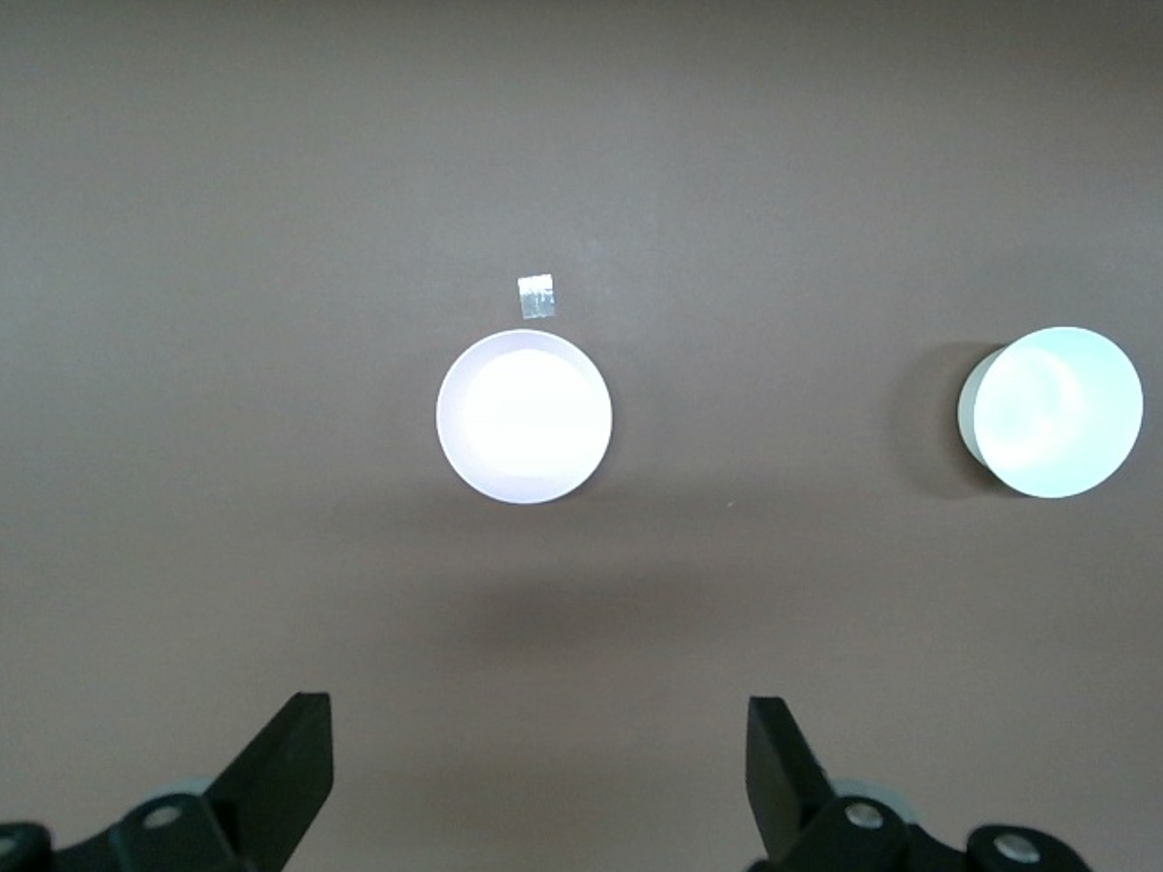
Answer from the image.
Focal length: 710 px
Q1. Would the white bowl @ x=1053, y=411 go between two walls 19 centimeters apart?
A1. yes

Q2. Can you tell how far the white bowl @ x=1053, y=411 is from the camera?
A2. around 20.1 inches

